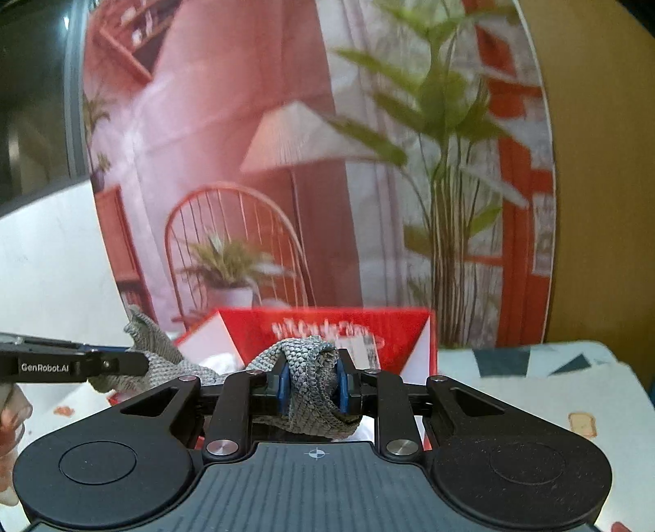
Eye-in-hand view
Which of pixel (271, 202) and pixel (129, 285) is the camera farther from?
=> pixel (129, 285)
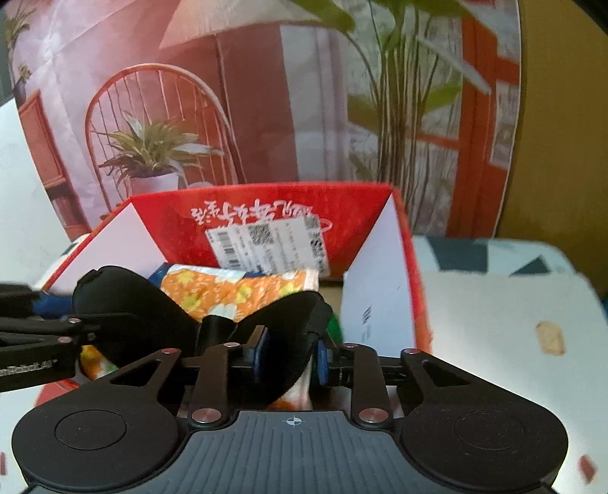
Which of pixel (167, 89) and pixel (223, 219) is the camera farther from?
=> pixel (167, 89)
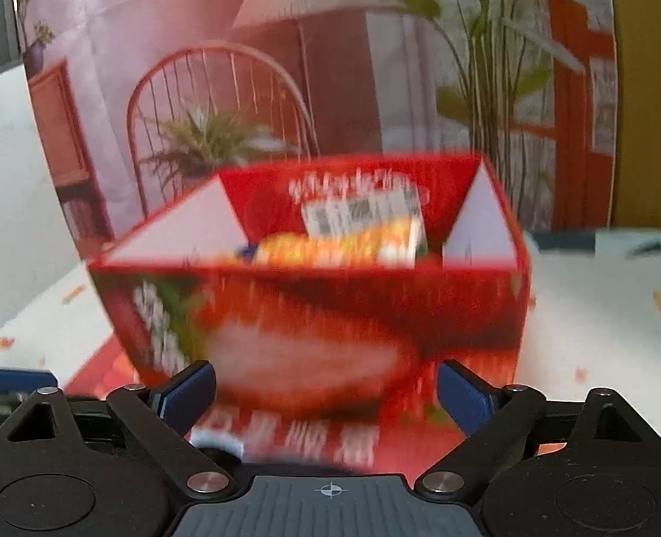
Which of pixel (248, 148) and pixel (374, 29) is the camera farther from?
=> pixel (248, 148)
